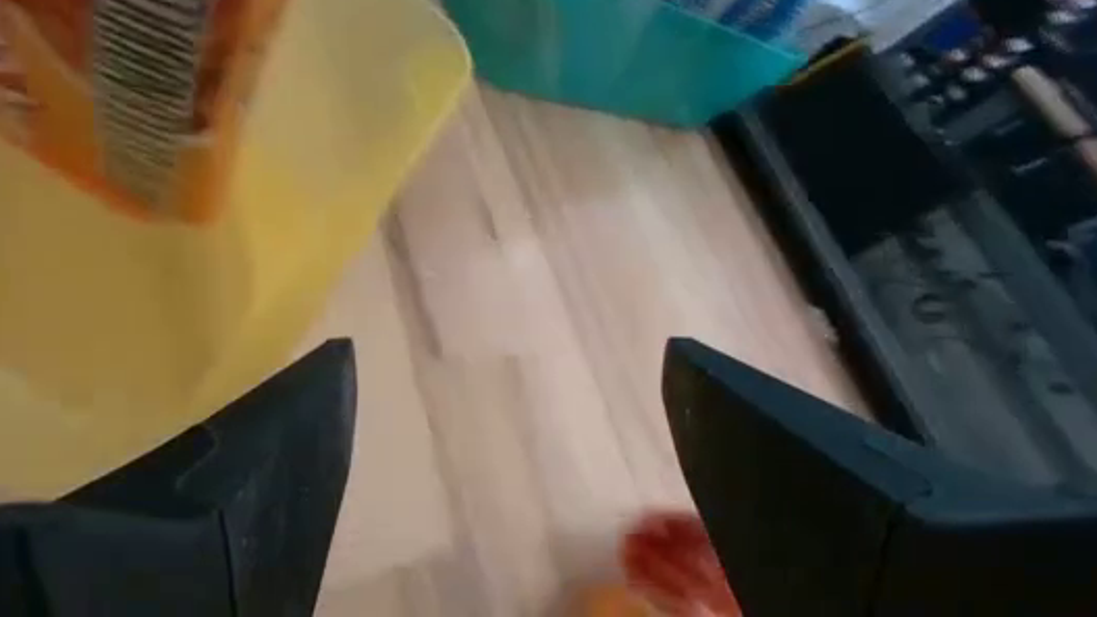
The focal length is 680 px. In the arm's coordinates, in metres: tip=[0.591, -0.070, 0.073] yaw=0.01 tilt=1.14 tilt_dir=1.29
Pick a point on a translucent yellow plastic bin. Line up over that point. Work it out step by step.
Translucent yellow plastic bin: pixel (106, 316)
Where the gripper would land: (332, 500)
Offset right in the picture ≈ -0.060 m
Offset up in the picture ≈ 0.029 m
Picture right, in the arm's axes = (cos(yaw), sin(yaw)) = (cos(0.01), sin(0.01)) = (1.000, 0.010)
Picture up, in the arm's axes = (-sin(yaw), cos(yaw)) = (-0.010, 1.000)
Move = offset right * picture right + offset up * picture up = -0.060 * (1.000, 0.010) + 0.029 * (-0.010, 1.000) = (-0.060, 0.028) m
Target = tip + move = (0.591, -0.070) + (-0.060, 0.028) = (0.531, -0.042) m
Distance to move = sqrt((-0.060)^2 + 0.028^2) = 0.066 m
Lined up before moving (within 0.02 m)? 0.066 >= 0.02, so no
